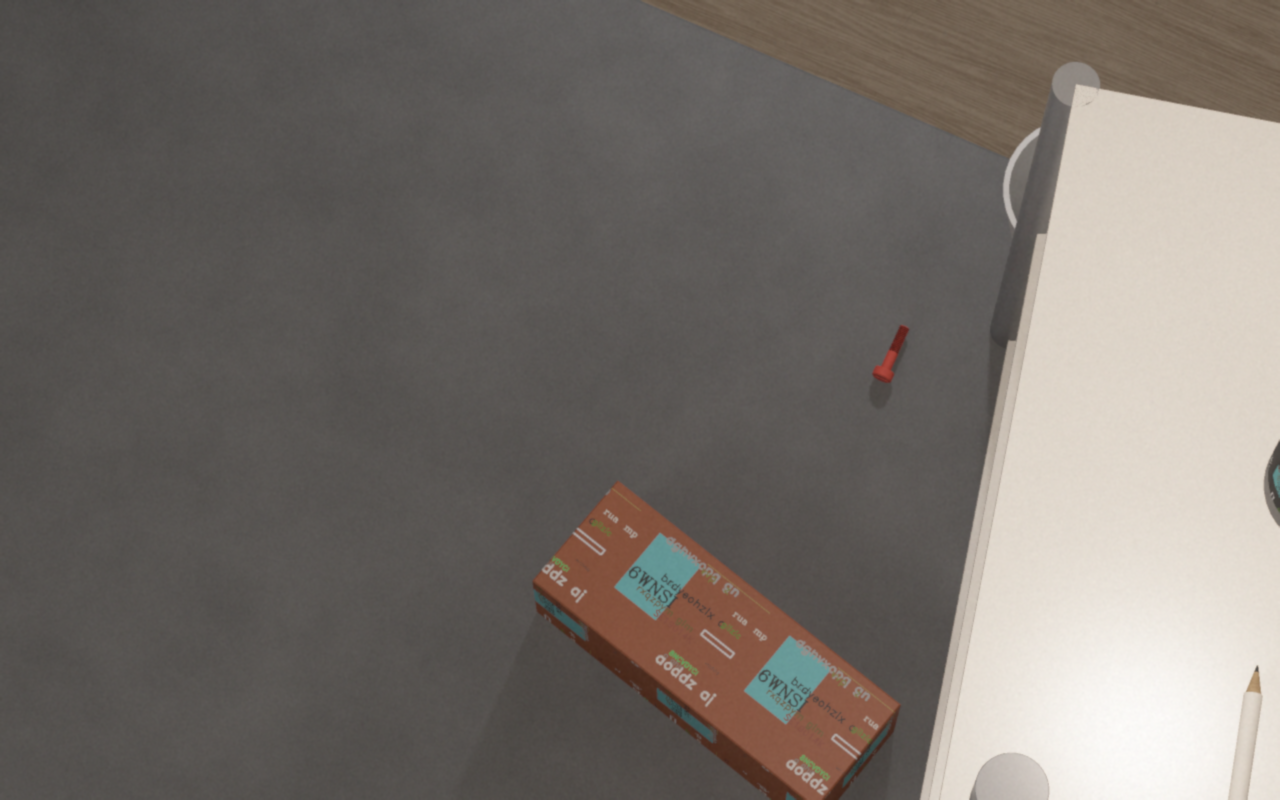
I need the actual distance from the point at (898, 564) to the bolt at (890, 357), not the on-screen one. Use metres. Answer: Roughly 0.11 m
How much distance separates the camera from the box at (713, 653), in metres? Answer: Roughly 2.11 m
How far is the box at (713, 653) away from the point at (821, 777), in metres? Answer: Roughly 0.09 m
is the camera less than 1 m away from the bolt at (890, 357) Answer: No
